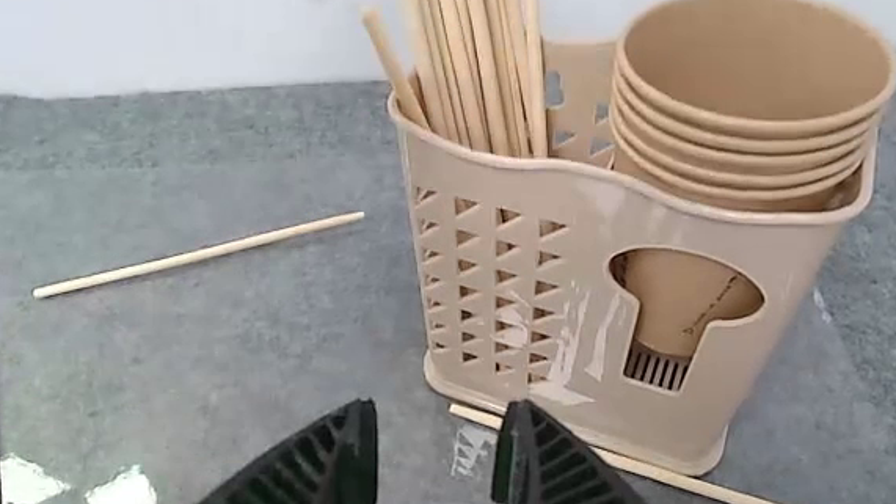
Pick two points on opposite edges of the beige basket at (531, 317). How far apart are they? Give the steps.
Actual size ≈ 13.6 cm
Edges: (403, 170), (788, 323)
Size in the image = √((788 - 403)² + (323 - 170)²) = 414 px
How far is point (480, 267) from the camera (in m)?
0.26
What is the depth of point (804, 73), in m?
0.22
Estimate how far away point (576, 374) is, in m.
0.29
